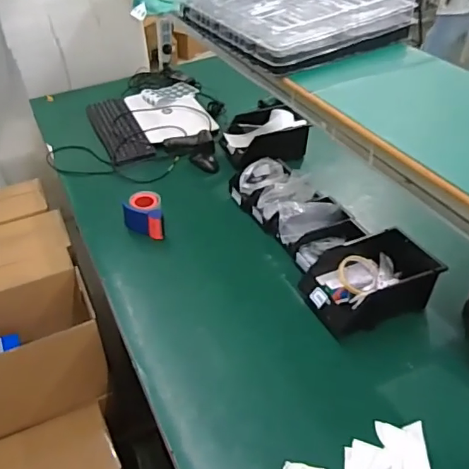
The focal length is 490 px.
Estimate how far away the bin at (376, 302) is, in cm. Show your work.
Endpoints: (307, 305), (435, 259)
Real size ≈ 30.5 cm
Size in pixels = √((435 − 307)² + (305 − 259)²) = 136 px
Depth = focal length × real size / size in pixels = 490 × 30.5 / 136 = 109.9 cm
